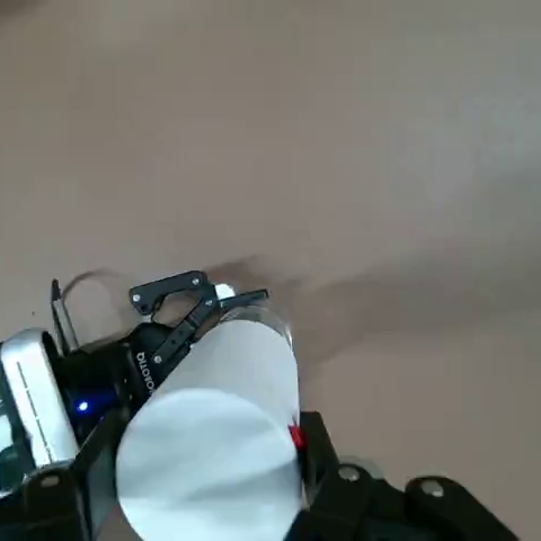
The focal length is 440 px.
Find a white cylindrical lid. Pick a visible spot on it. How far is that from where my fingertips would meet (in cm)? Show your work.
Where the fingertips would meet: pixel (215, 425), depth ≈ 15.6 cm
White cylindrical lid: pixel (206, 467), depth ≈ 12.3 cm
Ahead = object depth - fingertip depth = 12.3 - 15.6 = -3.3 cm
Right of the fingertips ≈ -0.1 cm
Down from the fingertips ≈ 0.1 cm
Distance = √(ahead² + right² + down²) = √((-3.3)² + (-0.1)² + 0.1²) = 3.3 cm
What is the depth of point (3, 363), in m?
0.248
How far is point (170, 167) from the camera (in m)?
0.386
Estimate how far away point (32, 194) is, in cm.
40.9
